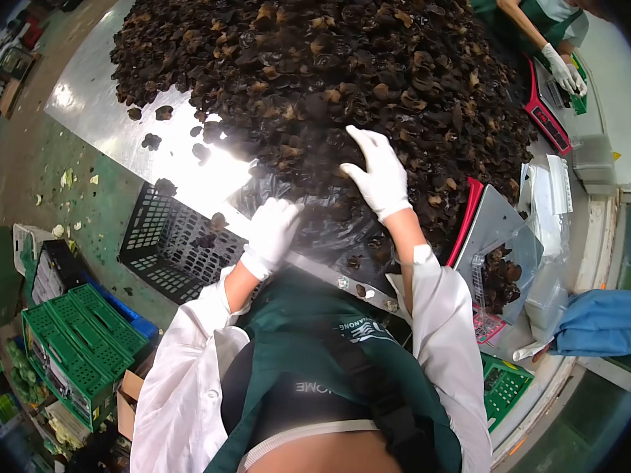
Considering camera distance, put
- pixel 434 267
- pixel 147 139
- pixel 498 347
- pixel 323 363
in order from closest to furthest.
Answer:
1. pixel 323 363
2. pixel 434 267
3. pixel 147 139
4. pixel 498 347

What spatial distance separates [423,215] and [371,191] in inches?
7.45

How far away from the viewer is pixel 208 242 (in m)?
0.932

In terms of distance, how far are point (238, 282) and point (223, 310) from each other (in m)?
0.052

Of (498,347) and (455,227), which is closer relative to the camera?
(455,227)

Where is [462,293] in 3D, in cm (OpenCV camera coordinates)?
(22.0, 8.5, 30.6)

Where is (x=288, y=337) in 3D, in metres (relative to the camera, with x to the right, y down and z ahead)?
(-0.029, 0.108, 0.244)

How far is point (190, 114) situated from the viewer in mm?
425

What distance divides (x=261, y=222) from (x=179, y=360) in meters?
0.245

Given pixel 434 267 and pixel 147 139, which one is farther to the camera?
pixel 147 139

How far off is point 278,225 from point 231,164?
177mm

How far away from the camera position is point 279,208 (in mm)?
379

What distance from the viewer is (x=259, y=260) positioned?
377 mm

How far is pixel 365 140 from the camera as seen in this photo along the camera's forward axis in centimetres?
32.7

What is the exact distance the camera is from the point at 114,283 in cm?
122.6

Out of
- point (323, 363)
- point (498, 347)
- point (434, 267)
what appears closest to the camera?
point (323, 363)

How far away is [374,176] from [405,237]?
9.3cm

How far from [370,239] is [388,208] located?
0.162 metres

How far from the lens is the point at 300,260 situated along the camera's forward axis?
0.465 m

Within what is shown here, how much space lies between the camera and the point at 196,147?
1.412 ft

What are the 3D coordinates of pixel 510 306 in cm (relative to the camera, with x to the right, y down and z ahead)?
(43.3, 15.7, 39.1)

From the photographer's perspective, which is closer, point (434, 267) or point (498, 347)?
point (434, 267)

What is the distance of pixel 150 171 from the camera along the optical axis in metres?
0.429
